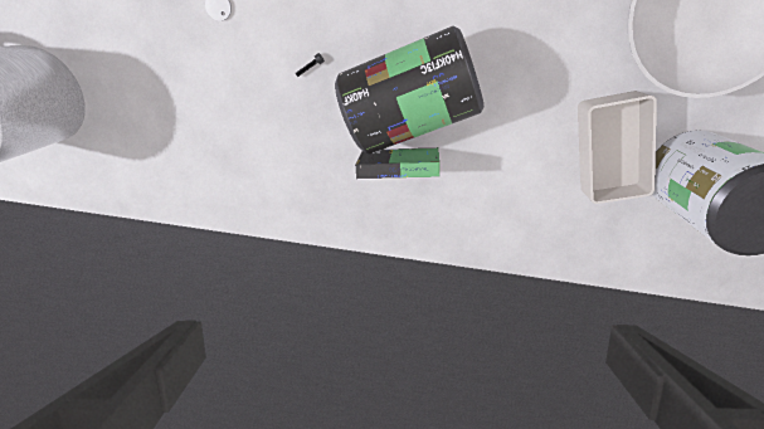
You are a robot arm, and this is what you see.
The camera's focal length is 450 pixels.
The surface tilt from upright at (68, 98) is 1 degree.
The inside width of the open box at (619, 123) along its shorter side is 50 mm.
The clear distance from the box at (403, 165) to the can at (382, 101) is 7 mm.
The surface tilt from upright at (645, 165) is 1 degree.
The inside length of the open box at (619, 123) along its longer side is 87 mm.
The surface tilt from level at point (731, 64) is 52 degrees.
